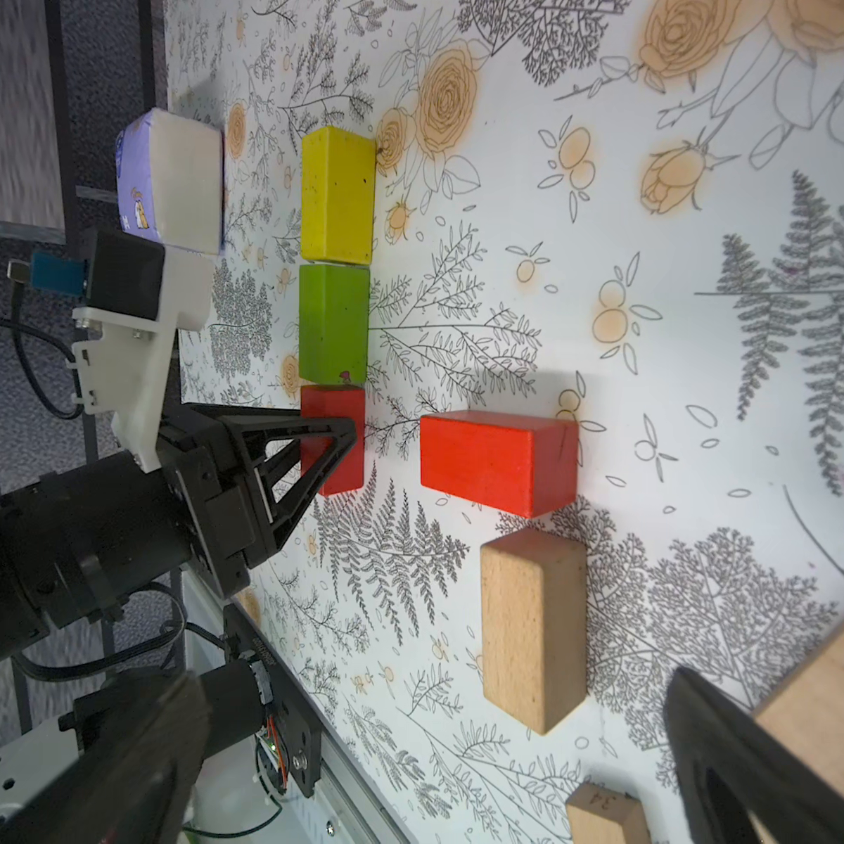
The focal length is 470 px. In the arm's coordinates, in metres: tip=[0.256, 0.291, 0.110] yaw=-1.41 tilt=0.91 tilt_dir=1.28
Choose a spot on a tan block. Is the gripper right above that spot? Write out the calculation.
Tan block: at (531, 560)
Where the gripper would land: (656, 562)
Gap right in the image ≈ -0.031 m
Gap up in the image ≈ -0.002 m
Image right, in the arm's axes = (cos(yaw), sin(yaw)) = (cos(-1.41), sin(-1.41)) = (0.160, -0.987)
Image up, in the arm's axes = (-sin(yaw), cos(yaw)) = (0.987, 0.160)
Move = gap right × image right + gap up × image up = -0.031 × (0.160, -0.987) + (-0.002) × (0.987, 0.160) = (-0.007, 0.030) m
Goal = tip + move = (0.256, 0.291) + (-0.007, 0.030) = (0.249, 0.321) m
Length of the move = √((-0.007)² + 0.030²) = 0.031 m
Lined up (within 0.02 m)? 0.031 ≥ 0.02, so no
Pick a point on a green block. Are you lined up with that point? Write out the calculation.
Green block: at (334, 288)
Where the gripper would land: (656, 562)
Gap right in the image ≈ -0.165 m
Gap up in the image ≈ 0.100 m
Image right, in the arm's axes = (cos(yaw), sin(yaw)) = (cos(-1.41), sin(-1.41)) = (0.160, -0.987)
Image up, in the arm's axes = (-sin(yaw), cos(yaw)) = (0.987, 0.160)
Move = gap right × image right + gap up × image up = -0.165 × (0.160, -0.987) + 0.100 × (0.987, 0.160) = (0.072, 0.179) m
Goal = tip + move = (0.256, 0.291) + (0.072, 0.179) = (0.328, 0.470) m
Length of the move = √(0.072² + 0.179²) = 0.193 m
Lined up (within 0.02 m)? 0.193 ≥ 0.02, so no
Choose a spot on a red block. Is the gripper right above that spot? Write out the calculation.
Red block: at (494, 458)
Where the gripper would land: (656, 562)
Gap right in the image ≈ -0.046 m
Gap up in the image ≈ 0.030 m
Image right, in the arm's axes = (cos(yaw), sin(yaw)) = (cos(-1.41), sin(-1.41)) = (0.160, -0.987)
Image up, in the arm's axes = (-sin(yaw), cos(yaw)) = (0.987, 0.160)
Move = gap right × image right + gap up × image up = -0.046 × (0.160, -0.987) + 0.030 × (0.987, 0.160) = (0.022, 0.050) m
Goal = tip + move = (0.256, 0.291) + (0.022, 0.050) = (0.278, 0.341) m
Length of the move = √(0.022² + 0.050²) = 0.055 m
Lined up (within 0.02 m)? 0.055 ≥ 0.02, so no
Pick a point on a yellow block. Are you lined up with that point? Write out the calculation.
Yellow block: at (334, 230)
Where the gripper would land: (656, 562)
Gap right in the image ≈ -0.162 m
Gap up in the image ≈ 0.128 m
Image right, in the arm's axes = (cos(yaw), sin(yaw)) = (cos(-1.41), sin(-1.41)) = (0.160, -0.987)
Image up, in the arm's axes = (-sin(yaw), cos(yaw)) = (0.987, 0.160)
Move = gap right × image right + gap up × image up = -0.162 × (0.160, -0.987) + 0.128 × (0.987, 0.160) = (0.100, 0.180) m
Goal = tip + move = (0.256, 0.291) + (0.100, 0.180) = (0.356, 0.471) m
Length of the move = √(0.100² + 0.180²) = 0.206 m
Lined up (within 0.02 m)? 0.206 ≥ 0.02, so no
